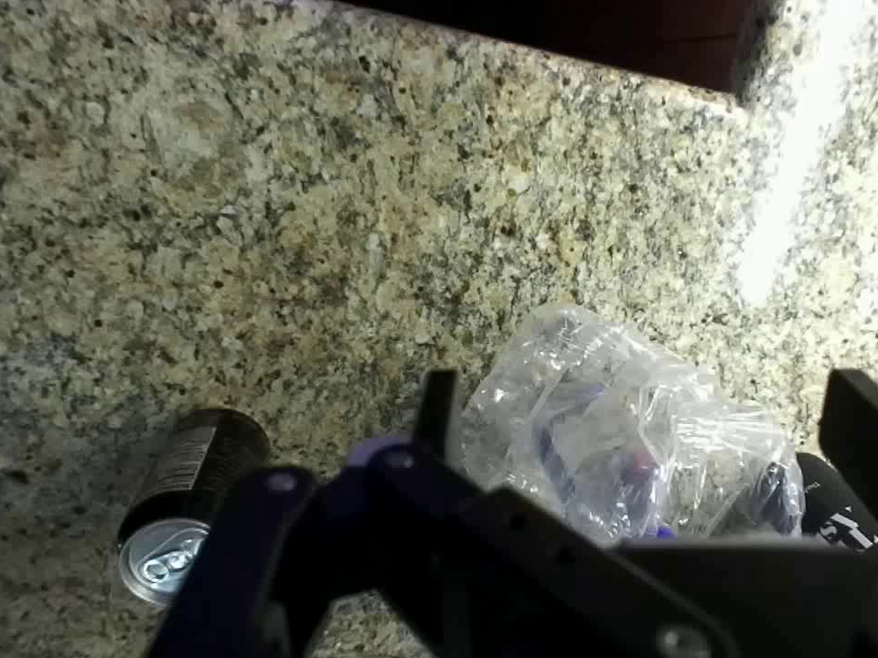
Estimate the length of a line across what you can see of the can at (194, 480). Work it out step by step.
True span ≈ 12.4 cm
Edges: (125, 583), (241, 413)
Apparent span = sqrt((241 - 125)^2 + (583 - 413)^2) = 206 px
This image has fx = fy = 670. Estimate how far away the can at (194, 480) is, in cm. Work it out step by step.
Depth = focal length * true span / apparent span = 670 * 12.4 / 206 = 40.3 cm
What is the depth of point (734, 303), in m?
0.509
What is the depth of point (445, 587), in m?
0.097
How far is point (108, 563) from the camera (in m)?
0.468
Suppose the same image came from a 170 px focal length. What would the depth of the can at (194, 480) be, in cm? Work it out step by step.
Depth = focal length * true span / apparent span = 170 * 12.4 / 206 = 10.2 cm
